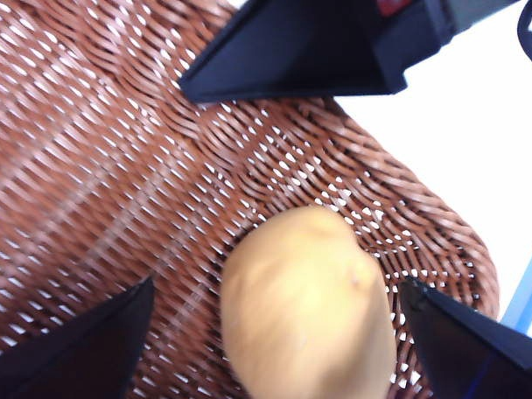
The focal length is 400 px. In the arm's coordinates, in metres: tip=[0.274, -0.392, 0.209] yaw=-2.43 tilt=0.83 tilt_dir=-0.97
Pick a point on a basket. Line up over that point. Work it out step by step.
Basket: at (107, 175)
Spot straight below the gripper: (273, 302)
Error right in the picture ≈ -0.076 m
Error up in the picture ≈ 0.065 m
Picture right, in the arm's axes = (cos(yaw), sin(yaw)) = (cos(-2.43), sin(-2.43)) = (-0.757, -0.653)
Picture up, in the arm's axes = (-sin(yaw), cos(yaw)) = (0.653, -0.757)
Move = error right · picture right + error up · picture up = -0.076 · (-0.757, -0.653) + 0.065 · (0.653, -0.757) = (0.100, 0.000) m
Target = tip + move = (0.274, -0.392) + (0.100, 0.000) = (0.374, -0.392) m
Distance to move = √(0.100² + 0.000²) = 0.100 m
Lined up to begin with (within 0.02 m)? 0.100 ≥ 0.02, so no
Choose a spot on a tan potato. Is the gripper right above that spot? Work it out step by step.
Tan potato: at (307, 316)
Spot straight below the gripper: (273, 302)
Error right in the picture ≈ 0.012 m
Error up in the picture ≈ -0.005 m
Picture right, in the arm's axes = (cos(yaw), sin(yaw)) = (cos(-2.43), sin(-2.43)) = (-0.757, -0.653)
Picture up, in the arm's axes = (-sin(yaw), cos(yaw)) = (0.653, -0.757)
Move = error right · picture right + error up · picture up = 0.012 · (-0.757, -0.653) + (-0.005) · (0.653, -0.757) = (-0.012, -0.004) m
Target = tip + move = (0.274, -0.392) + (-0.012, -0.004) = (0.262, -0.396) m
Distance to move = √((-0.012)² + (-0.004)²) = 0.013 m
Lined up (within 0.02 m)? 0.013 < 0.02, so yes
